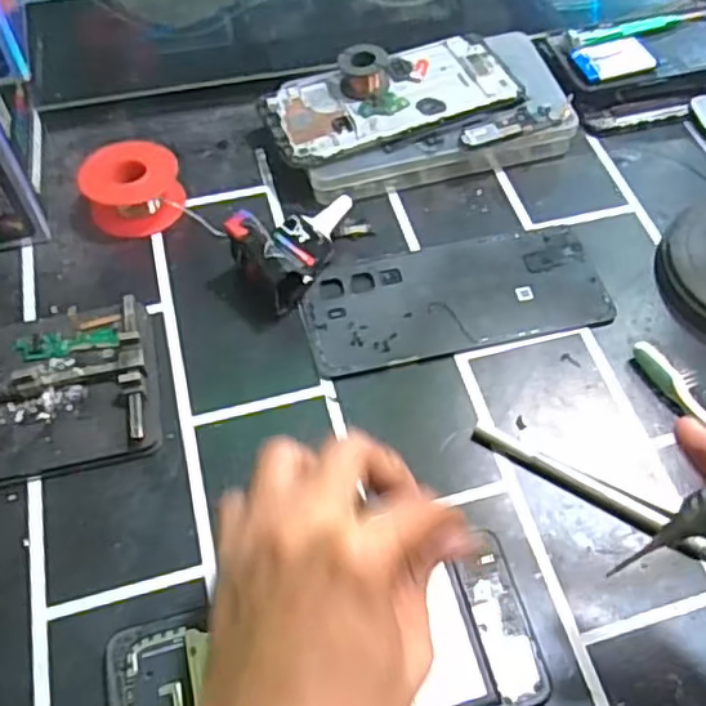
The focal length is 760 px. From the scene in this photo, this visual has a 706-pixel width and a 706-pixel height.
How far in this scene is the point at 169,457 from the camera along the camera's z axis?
36.6 cm

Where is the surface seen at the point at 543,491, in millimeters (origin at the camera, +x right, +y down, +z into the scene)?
(90, 65, 350)

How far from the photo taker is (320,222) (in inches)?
16.82

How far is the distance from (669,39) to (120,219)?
0.395m

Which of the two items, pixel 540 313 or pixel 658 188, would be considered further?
pixel 658 188

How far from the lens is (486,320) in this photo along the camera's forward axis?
403mm

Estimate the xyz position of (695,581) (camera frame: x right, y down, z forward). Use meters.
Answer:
(0.150, 0.100, 0.319)

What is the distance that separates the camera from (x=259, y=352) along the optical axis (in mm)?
400

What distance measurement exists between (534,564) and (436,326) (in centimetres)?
13.4

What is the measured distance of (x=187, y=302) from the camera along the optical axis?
422mm

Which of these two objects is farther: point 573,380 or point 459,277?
point 459,277

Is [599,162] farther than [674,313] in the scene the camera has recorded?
Yes

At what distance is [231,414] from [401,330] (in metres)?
0.097

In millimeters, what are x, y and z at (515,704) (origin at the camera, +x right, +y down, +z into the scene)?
(64, 138, 292)

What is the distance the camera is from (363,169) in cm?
45.4

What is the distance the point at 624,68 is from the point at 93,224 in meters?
0.351

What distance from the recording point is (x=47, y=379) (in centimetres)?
37.8

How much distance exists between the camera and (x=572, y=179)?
46.6cm

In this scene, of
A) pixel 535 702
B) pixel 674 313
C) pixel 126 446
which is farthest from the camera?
pixel 674 313

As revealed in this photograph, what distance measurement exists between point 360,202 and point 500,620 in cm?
25.8

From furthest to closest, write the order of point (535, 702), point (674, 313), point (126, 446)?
point (674, 313)
point (126, 446)
point (535, 702)

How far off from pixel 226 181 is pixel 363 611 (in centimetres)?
32.4

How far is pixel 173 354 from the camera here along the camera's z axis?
402 millimetres
